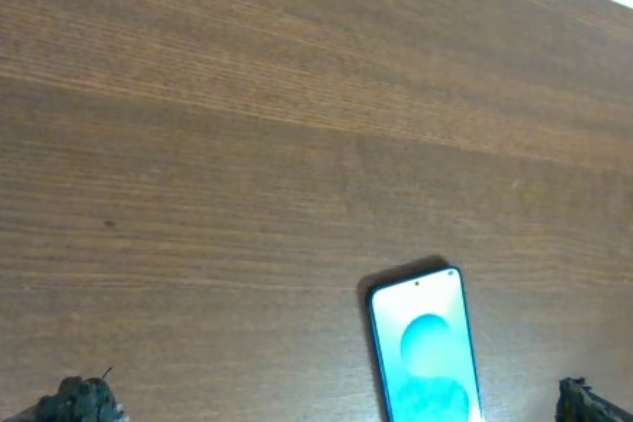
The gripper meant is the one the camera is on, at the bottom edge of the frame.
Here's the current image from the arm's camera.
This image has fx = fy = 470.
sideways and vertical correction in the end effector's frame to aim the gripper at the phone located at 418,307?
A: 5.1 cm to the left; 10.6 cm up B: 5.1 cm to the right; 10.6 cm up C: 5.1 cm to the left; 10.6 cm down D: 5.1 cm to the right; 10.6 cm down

D

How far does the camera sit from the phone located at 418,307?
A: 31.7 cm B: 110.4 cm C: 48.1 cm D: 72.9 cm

A

